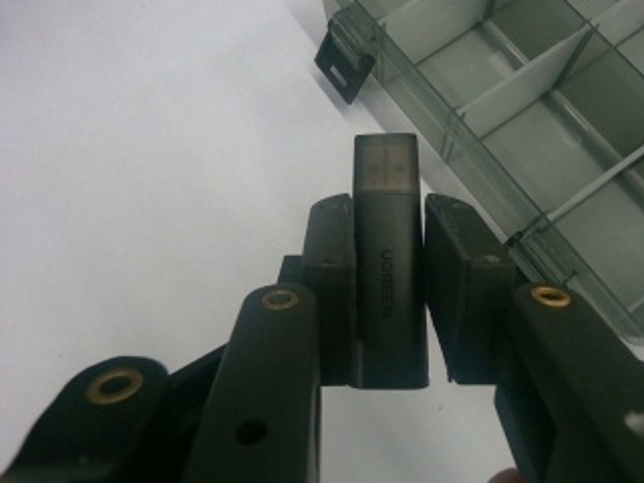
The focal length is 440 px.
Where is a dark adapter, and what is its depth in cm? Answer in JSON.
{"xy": [389, 365], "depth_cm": 9.0}
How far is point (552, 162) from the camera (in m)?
0.192
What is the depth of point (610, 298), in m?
0.137
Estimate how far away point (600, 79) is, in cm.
17.3
